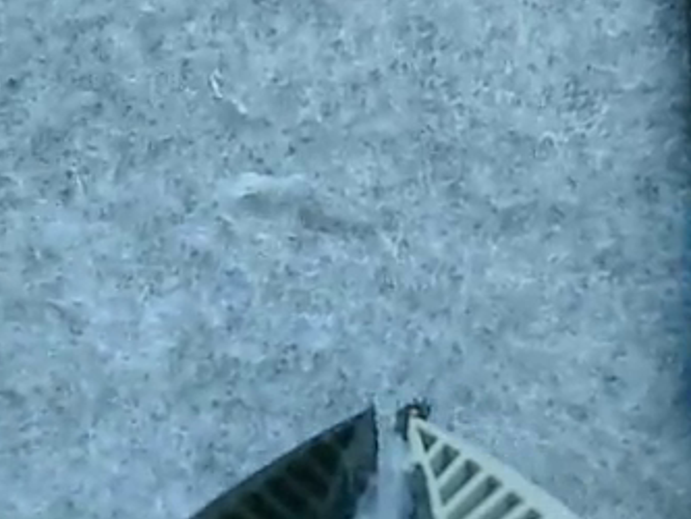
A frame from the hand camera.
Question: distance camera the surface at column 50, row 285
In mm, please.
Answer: About 168 mm

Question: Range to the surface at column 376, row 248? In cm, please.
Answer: About 15.1 cm

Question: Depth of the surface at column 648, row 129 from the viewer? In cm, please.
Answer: About 14.2 cm

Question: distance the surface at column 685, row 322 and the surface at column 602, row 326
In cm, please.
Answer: About 1.2 cm

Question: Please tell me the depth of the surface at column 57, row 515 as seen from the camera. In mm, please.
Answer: About 160 mm

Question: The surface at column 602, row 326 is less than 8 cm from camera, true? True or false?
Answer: False

